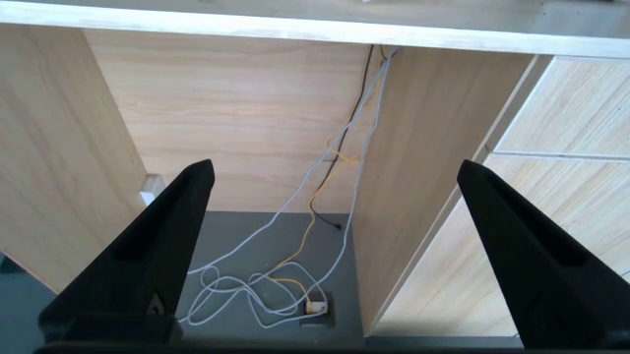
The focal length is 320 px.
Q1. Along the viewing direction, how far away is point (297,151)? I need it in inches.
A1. 43.4 inches.

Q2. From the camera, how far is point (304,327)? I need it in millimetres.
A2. Roughly 1088 millimetres.

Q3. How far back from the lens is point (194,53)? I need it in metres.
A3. It's roughly 0.850 metres from the lens.

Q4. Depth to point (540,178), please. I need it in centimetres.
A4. Around 41.7 centimetres.

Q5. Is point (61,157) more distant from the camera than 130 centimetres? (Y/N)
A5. N.

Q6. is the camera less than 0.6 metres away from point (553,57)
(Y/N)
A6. Y.

